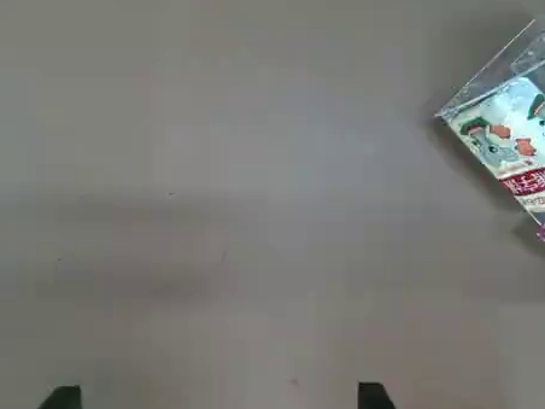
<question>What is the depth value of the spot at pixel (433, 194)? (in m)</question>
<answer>I'd say 0.57 metres.</answer>
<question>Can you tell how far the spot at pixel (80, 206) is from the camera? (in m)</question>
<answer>The depth is 0.54 metres.</answer>
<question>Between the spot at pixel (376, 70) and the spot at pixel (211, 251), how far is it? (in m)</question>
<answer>0.29 metres or so.</answer>
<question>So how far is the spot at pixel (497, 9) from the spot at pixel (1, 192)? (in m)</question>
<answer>It comes to 0.62 metres.</answer>
